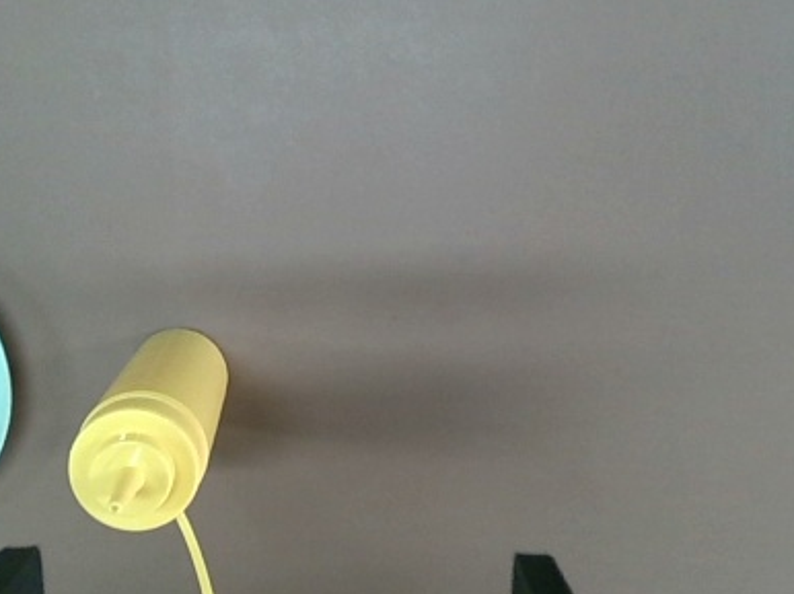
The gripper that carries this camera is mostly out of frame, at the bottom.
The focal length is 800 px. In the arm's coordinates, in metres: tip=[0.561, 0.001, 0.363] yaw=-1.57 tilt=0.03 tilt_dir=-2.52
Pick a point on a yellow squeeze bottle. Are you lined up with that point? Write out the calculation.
Yellow squeeze bottle: at (138, 457)
Going straight down, the gripper lands at: (308, 296)
Gap right in the picture: about -0.077 m
Gap up in the picture: about -0.048 m
Picture right, in the arm's axes = (cos(yaw), sin(yaw)) = (cos(-1.57), sin(-1.57)) = (0.001, -1.000)
Picture up, in the arm's axes = (-sin(yaw), cos(yaw)) = (1.000, 0.001)
Move = gap right * picture right + gap up * picture up = -0.077 * (0.001, -1.000) + (-0.048) * (1.000, 0.001) = (-0.048, 0.077) m
New position = tip + move = (0.561, 0.001) + (-0.048, 0.077) = (0.513, 0.078) m
Length of the move = sqrt((-0.048)^2 + 0.077^2) = 0.091 m
Lined up (within 0.02 m)? 0.091 >= 0.02, so no
